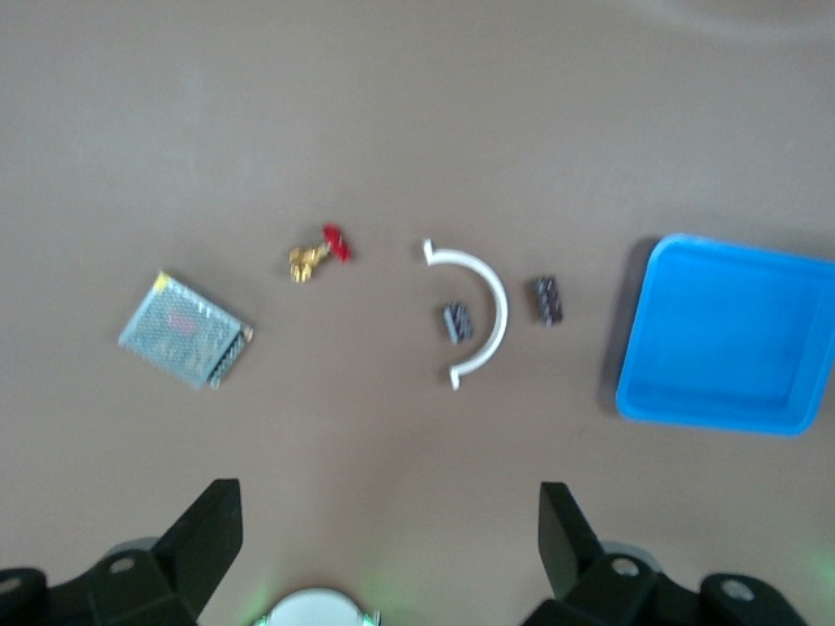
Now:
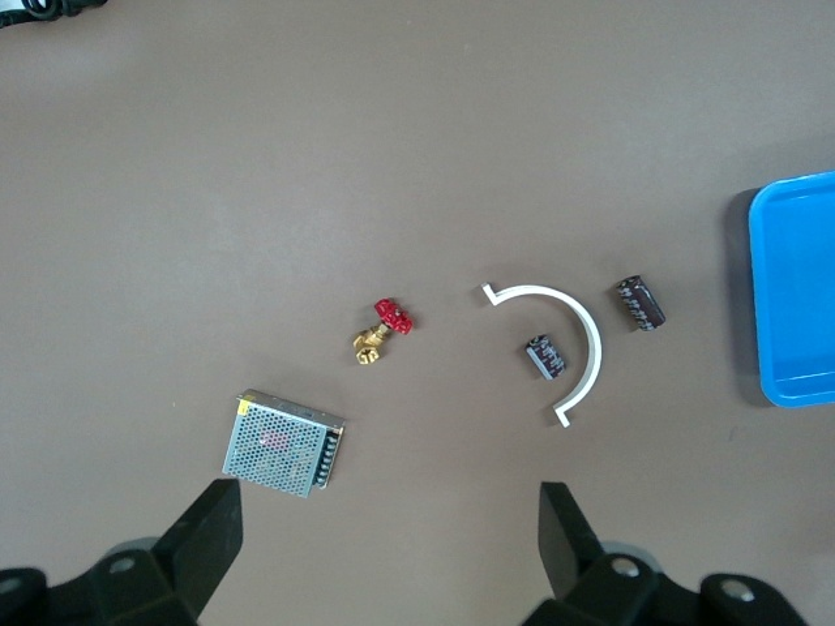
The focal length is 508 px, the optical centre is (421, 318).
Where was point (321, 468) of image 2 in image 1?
[220, 365]
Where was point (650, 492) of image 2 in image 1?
[504, 462]
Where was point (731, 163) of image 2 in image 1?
[650, 210]
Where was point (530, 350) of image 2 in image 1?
[446, 312]
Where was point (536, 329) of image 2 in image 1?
[457, 295]
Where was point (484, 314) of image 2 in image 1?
[417, 269]
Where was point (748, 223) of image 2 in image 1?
[647, 262]
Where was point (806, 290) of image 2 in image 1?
[670, 330]
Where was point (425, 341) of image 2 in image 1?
[357, 275]
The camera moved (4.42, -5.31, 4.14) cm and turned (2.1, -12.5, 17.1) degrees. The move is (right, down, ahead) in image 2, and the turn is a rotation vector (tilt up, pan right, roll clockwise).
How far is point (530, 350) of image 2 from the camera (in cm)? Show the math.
In image 1: (446, 312)
Lens distortion: small
Without the rotation = (446, 312) rotated by (-2.1, 12.5, -17.1) degrees = (558, 306)
Parallax in y = 306 - 350 = -44 px
Pixels from centre = 306 - 318 = -12 px
Depth = (focal length · move down - pixels from centre · move ahead) / parallax = (508 · (-5.31) - (-12) · 4.14) / (-44) = (-2697.48 - (-49.68)) / (-44) = -2647.8 / (-44) = 60.2 cm
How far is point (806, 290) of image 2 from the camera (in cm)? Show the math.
In image 1: (670, 330)
Lens distortion: small
Without the rotation = (670, 330) rotated by (-2.1, 12.5, -17.1) degrees = (818, 249)
Parallax in y = 249 - 290 = -41 px
Pixels from centre = 249 - 318 = -69 px
Depth = (focal length · move down - pixels from centre · move ahead) / parallax = (508 · (-5.31) - (-69) · 4.14) / (-41) = (-2697.48 - (-285.66)) / (-41) = -2411.82 / (-41) = 58.8 cm
